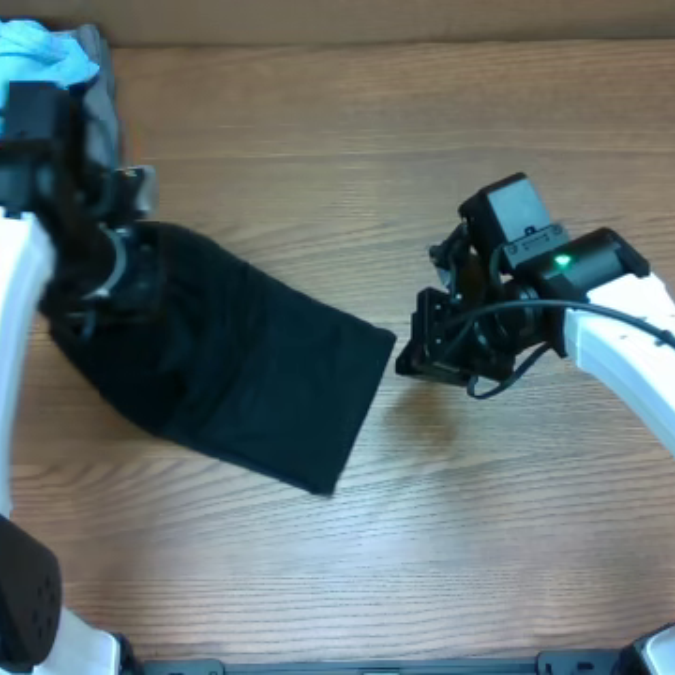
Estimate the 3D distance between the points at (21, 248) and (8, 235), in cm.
1.2
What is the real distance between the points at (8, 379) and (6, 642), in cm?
14.1
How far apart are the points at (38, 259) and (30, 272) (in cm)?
1.0
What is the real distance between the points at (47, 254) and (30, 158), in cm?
5.9
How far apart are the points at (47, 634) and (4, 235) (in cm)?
22.8
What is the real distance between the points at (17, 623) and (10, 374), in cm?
13.7
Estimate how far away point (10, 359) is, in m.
0.489
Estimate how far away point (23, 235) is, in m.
0.493
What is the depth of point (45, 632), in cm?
48.3
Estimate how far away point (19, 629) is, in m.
0.444
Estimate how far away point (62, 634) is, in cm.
58.2
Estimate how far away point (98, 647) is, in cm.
65.4
